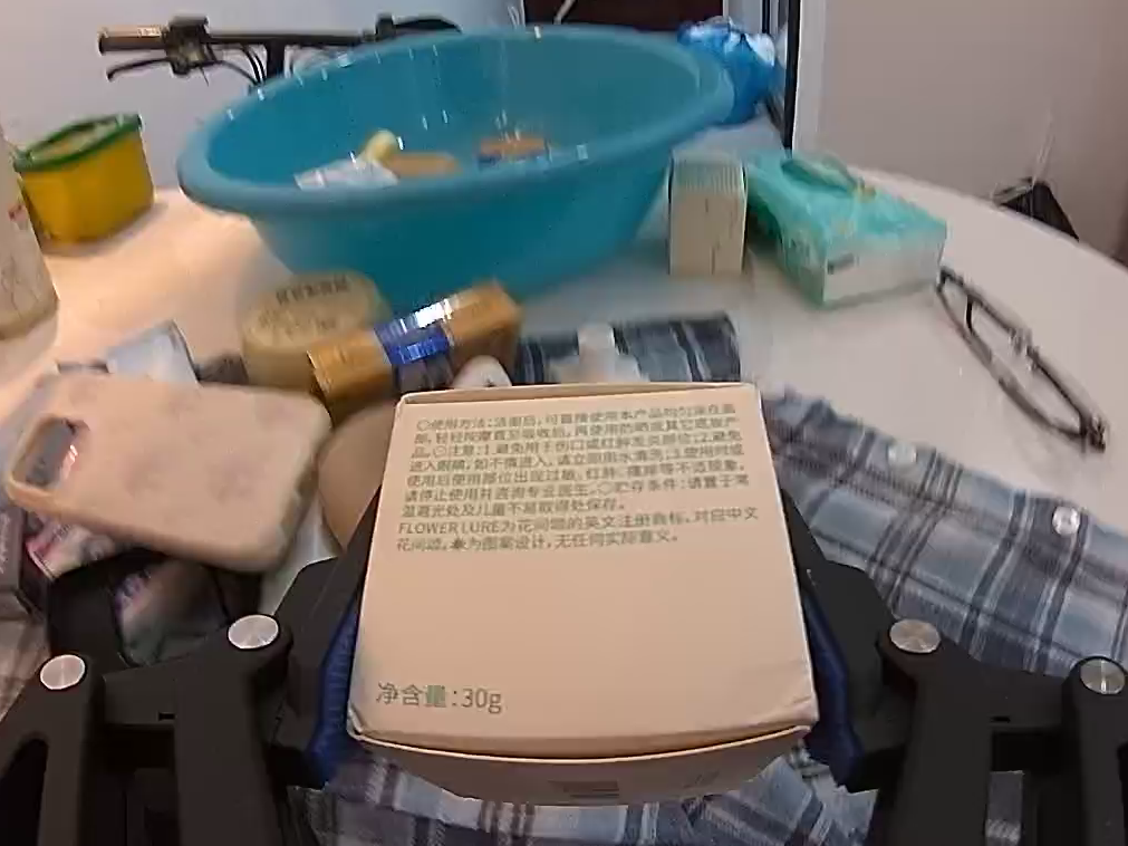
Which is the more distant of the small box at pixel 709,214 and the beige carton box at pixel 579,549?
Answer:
the small box
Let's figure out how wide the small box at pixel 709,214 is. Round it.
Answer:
4 cm
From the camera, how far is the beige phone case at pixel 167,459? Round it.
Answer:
21 cm
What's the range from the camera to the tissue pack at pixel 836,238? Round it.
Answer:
33 cm
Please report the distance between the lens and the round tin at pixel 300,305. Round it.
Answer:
29 cm
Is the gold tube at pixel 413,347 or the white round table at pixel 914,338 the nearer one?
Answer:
the gold tube
